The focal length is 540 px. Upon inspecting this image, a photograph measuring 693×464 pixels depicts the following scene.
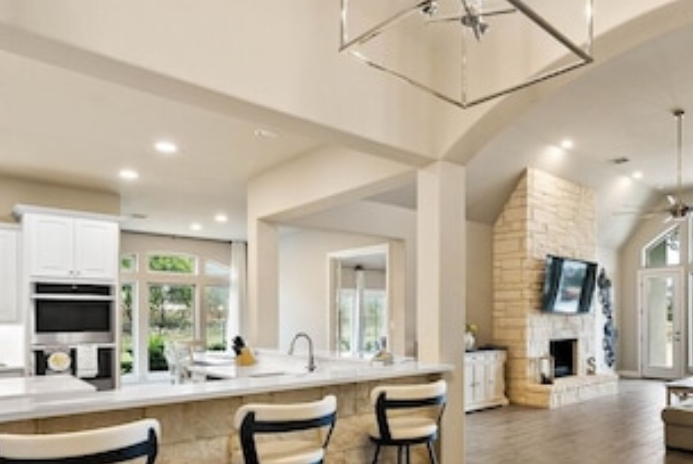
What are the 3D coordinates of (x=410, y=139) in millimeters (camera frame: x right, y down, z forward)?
(450, -551, 3529)

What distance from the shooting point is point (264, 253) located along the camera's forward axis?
6387 mm

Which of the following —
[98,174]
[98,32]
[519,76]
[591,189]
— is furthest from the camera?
[591,189]

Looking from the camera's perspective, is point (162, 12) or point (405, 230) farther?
point (405, 230)

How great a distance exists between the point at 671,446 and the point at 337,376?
11.5 feet

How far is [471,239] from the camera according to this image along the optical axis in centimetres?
794

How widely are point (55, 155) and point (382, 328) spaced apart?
4.64m

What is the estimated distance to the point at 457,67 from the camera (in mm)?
3704

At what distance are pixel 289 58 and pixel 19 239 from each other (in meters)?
4.95

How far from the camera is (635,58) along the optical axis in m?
4.59

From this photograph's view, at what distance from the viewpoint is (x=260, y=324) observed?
6.16m

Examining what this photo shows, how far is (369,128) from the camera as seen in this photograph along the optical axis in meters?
3.35

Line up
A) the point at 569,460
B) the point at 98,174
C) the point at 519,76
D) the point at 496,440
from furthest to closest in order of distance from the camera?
the point at 98,174 > the point at 496,440 > the point at 569,460 > the point at 519,76

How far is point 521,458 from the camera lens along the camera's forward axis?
4.46 m

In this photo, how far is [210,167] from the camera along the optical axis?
6257mm

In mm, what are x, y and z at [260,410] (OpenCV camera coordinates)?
(-342, 795, 2450)

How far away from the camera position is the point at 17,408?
2.34 metres

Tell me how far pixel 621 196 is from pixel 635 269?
6.33 ft

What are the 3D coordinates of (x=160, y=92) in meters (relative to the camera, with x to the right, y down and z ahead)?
(-0.77, -0.59, 2.89)

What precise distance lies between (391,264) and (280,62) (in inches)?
206

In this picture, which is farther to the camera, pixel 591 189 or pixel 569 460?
pixel 591 189

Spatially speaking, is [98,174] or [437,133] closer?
[437,133]

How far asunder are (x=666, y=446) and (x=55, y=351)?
642 cm
